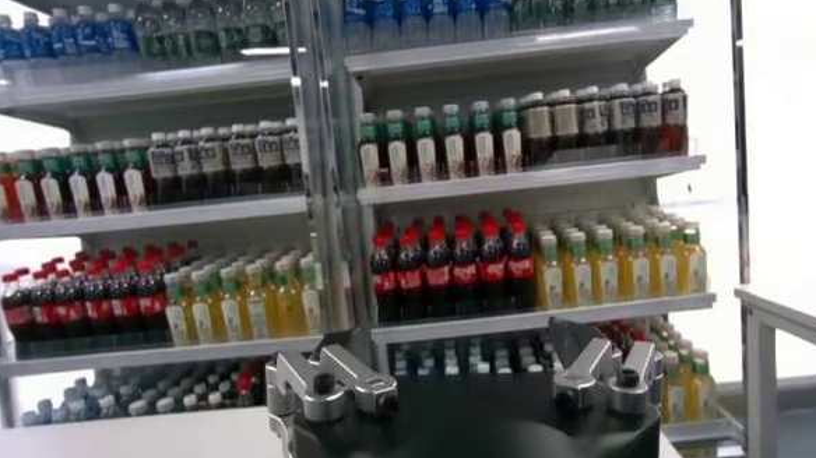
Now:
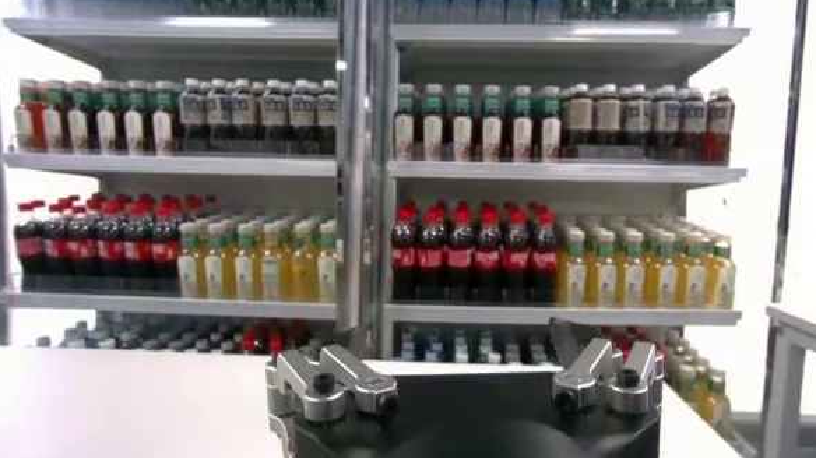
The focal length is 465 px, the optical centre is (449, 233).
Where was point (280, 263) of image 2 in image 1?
[265, 301]
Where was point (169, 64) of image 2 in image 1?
[135, 121]
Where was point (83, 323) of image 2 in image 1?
[82, 380]
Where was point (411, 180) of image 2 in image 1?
[383, 206]
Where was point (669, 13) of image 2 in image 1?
[614, 13]
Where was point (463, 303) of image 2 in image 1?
[447, 318]
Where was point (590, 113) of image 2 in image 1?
[548, 120]
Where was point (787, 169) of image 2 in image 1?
[740, 151]
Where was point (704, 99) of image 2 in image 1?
[658, 92]
